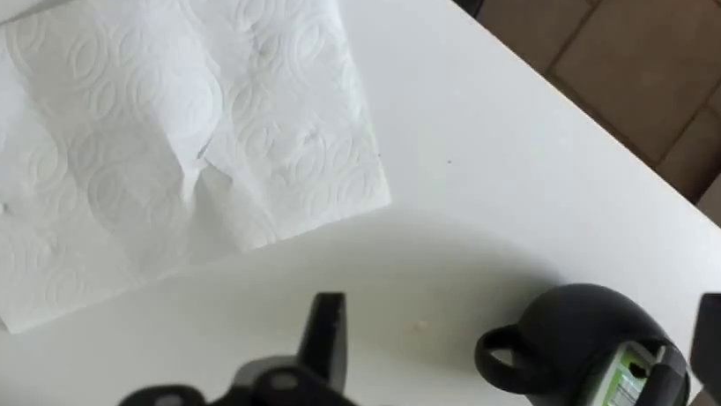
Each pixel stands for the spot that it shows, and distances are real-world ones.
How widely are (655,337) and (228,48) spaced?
1.079ft

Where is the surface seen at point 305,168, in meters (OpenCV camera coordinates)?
(-0.037, -0.023, 0.443)

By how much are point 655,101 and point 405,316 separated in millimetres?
984

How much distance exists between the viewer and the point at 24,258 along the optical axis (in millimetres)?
427

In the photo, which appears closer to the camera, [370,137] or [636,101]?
[370,137]

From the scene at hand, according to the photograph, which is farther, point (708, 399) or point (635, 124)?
point (635, 124)

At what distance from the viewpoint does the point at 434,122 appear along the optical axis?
0.45 m

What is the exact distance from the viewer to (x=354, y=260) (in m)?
0.47

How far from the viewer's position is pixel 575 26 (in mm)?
1197

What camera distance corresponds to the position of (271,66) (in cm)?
42.8

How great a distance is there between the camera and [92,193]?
0.42m

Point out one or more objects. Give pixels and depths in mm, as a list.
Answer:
- rounded black mug (576, 319): 423 mm
- brush (614, 402): 395 mm
- paper towel (126, 147): 420 mm

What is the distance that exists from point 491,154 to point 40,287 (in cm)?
31.9

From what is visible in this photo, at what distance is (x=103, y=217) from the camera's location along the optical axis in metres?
0.43

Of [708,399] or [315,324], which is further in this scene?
[708,399]

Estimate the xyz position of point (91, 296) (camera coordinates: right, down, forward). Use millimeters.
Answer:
(-180, 63, 441)

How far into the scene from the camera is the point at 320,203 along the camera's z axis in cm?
44.7

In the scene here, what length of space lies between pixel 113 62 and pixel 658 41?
1.11 m
